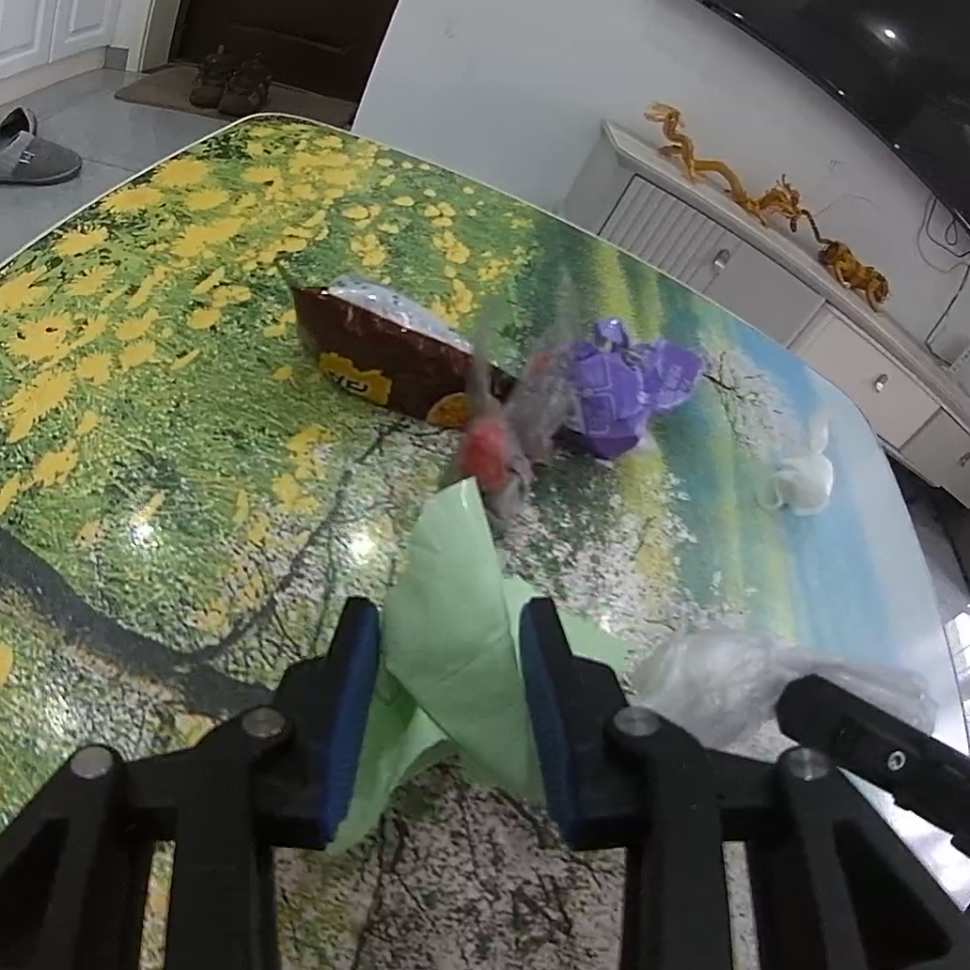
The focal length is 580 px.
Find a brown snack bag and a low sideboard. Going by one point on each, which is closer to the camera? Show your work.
Brown snack bag: at (384, 356), depth ≈ 19.5 cm
Low sideboard: at (789, 272), depth ≈ 113.2 cm
Depths: 19.5 < 113.2
Closer: brown snack bag
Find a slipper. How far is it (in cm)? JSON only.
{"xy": [27, 154], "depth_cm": 89.7}
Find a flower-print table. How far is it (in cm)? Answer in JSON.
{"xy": [84, 413], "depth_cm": 16.3}
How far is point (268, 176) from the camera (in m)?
0.303
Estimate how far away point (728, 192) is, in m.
1.205
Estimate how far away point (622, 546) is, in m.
0.214
